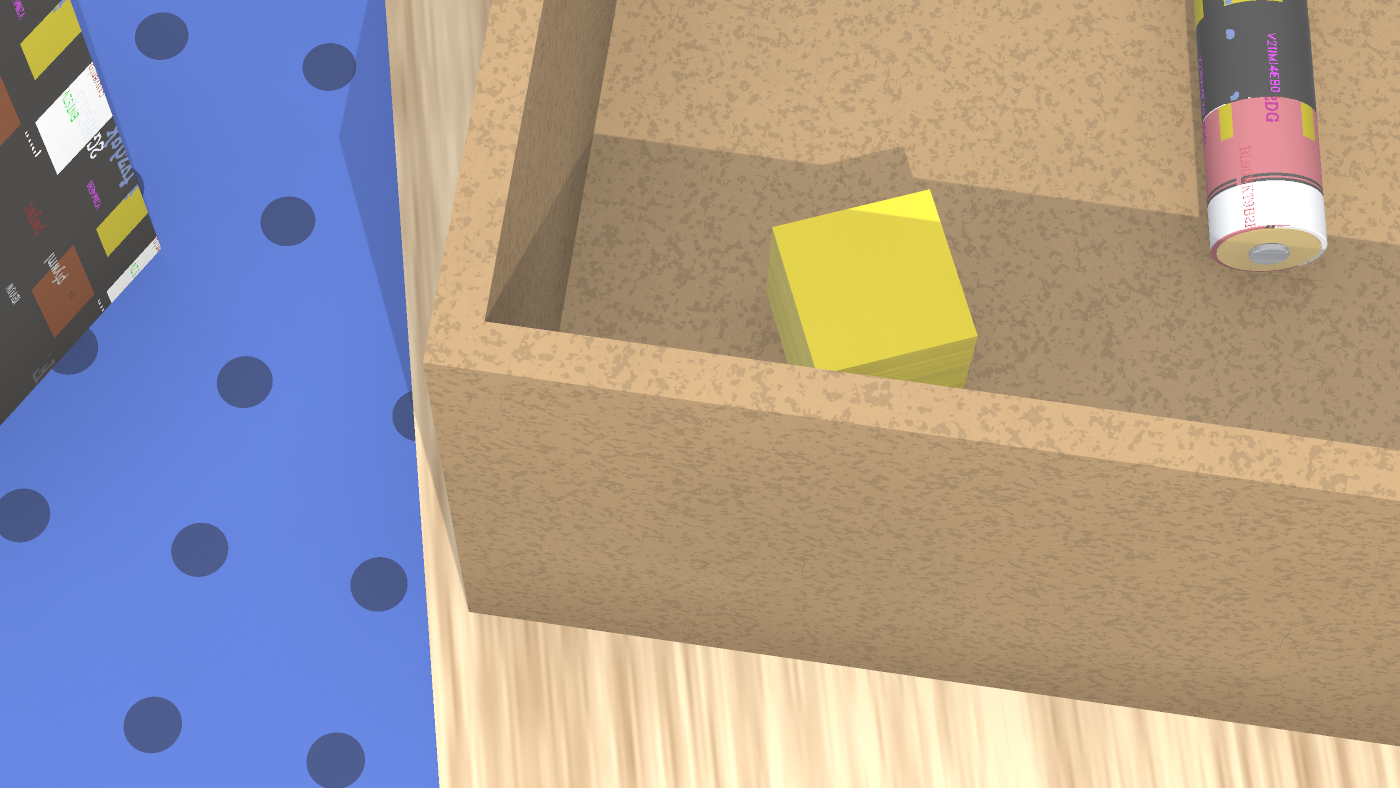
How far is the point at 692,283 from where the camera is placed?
0.561 meters

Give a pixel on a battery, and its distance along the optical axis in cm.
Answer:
(1260, 134), 55.1 cm

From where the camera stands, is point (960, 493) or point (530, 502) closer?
point (960, 493)

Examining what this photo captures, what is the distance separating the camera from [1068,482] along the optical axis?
43.6 centimetres

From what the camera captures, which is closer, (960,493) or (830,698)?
(960,493)

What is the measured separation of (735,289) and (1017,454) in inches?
5.53

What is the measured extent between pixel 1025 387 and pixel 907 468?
11.9cm

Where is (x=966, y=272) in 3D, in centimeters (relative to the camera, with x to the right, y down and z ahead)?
(4.9, -2.2, 56.2)

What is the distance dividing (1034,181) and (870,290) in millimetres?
56

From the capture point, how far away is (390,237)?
0.567 meters

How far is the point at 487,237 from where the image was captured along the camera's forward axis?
43.5cm

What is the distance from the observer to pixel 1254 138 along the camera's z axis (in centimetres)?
55.1

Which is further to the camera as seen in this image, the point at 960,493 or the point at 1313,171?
the point at 1313,171

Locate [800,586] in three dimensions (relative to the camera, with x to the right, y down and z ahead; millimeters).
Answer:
(16, 32, 499)

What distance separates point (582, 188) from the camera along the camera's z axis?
1.850 feet

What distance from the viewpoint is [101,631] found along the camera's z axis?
53.8 centimetres

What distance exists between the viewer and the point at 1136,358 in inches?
21.92

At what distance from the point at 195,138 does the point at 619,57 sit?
81mm
